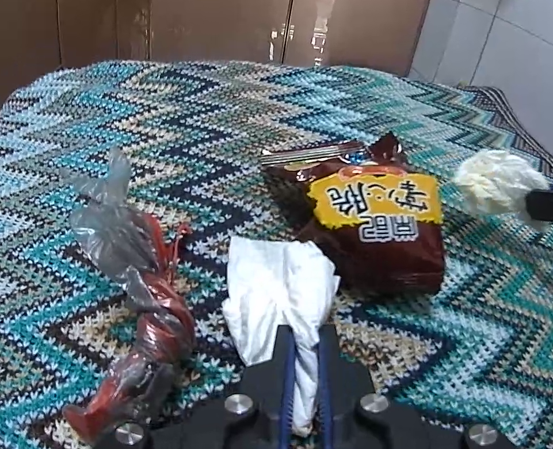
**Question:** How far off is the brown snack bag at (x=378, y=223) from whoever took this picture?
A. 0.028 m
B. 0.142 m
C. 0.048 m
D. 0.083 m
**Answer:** B

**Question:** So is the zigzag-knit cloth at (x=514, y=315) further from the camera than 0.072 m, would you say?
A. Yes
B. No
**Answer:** A

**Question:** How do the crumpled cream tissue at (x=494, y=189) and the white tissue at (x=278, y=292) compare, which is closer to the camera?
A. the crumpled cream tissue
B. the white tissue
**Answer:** B

